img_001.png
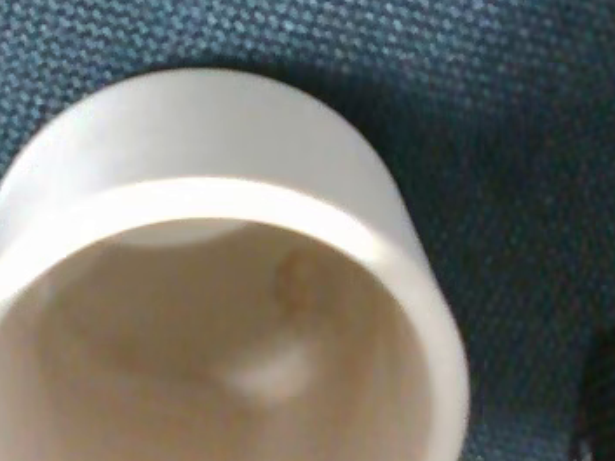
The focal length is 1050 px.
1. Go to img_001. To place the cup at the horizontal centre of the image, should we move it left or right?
right
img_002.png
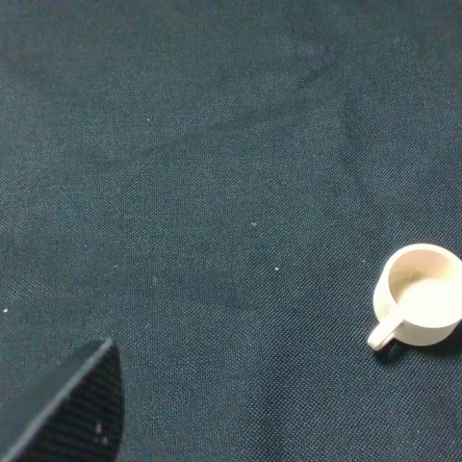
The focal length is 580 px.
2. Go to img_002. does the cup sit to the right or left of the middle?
right
